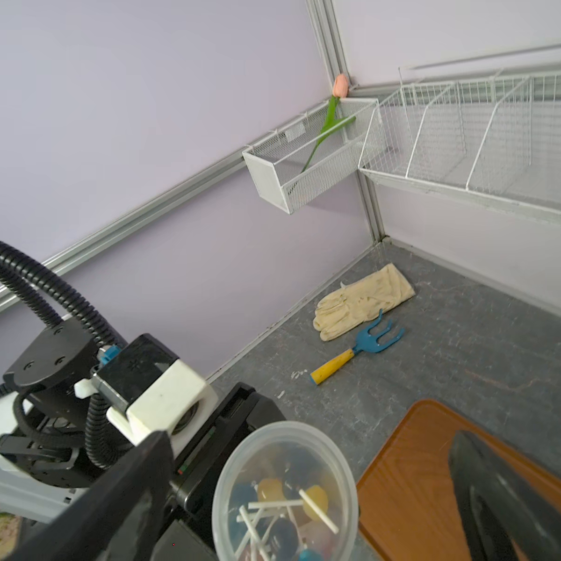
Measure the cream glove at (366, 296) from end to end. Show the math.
Physical size ~ 24.5 cm
Edges: (313, 323), (404, 277)
Apparent size = sqrt((404 - 313)**2 + (323 - 277)**2) = 102 px
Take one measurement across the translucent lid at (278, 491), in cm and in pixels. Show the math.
Physical size ~ 5.6 cm
Edges: (215, 491), (356, 491)
Apparent size = 356 - 215 = 141 px
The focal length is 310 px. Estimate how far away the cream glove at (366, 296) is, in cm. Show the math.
Distance from the camera = focal length * physical size / apparent size = 310 * 24.5 / 102 = 74.5 cm
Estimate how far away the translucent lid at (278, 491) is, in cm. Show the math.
Distance from the camera = focal length * physical size / apparent size = 310 * 5.6 / 141 = 12.3 cm
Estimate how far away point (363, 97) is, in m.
0.698
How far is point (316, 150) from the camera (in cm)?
72.1
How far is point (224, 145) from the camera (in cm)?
66.0
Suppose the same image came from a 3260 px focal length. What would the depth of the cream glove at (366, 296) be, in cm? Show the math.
Distance from the camera = focal length * physical size / apparent size = 3260 * 24.5 / 102 = 783.0 cm
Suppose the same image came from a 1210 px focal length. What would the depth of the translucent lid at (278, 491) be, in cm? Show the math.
Distance from the camera = focal length * physical size / apparent size = 1210 * 5.6 / 141 = 48.1 cm
